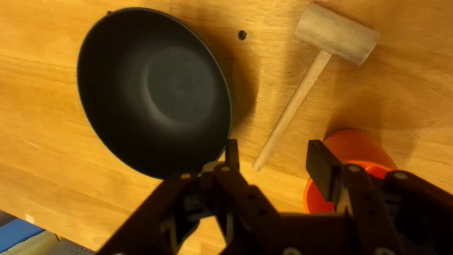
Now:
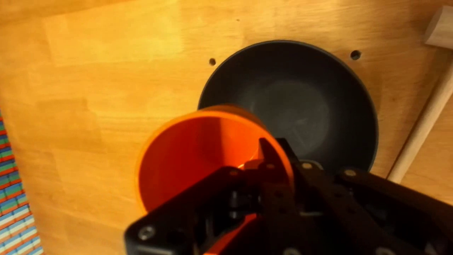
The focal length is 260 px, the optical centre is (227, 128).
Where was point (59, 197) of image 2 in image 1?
out of view
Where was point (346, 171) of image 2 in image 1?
on the gripper
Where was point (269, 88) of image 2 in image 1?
[163, 54]
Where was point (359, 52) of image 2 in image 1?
[244, 33]
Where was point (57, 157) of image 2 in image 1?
out of view
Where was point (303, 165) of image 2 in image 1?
on the gripper
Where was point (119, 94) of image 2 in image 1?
[14, 32]
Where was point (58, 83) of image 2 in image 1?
out of view
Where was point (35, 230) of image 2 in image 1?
out of view
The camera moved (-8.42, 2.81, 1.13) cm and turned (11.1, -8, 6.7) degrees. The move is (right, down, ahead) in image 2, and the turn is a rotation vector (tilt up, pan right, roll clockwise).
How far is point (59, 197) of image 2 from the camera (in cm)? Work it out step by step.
In image 1: out of view, so can't triangulate
Depth by eye ≈ 57.0 cm
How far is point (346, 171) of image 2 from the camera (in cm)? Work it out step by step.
In image 1: it moves with the camera, so can't triangulate
Depth by eye ≈ 12.3 cm
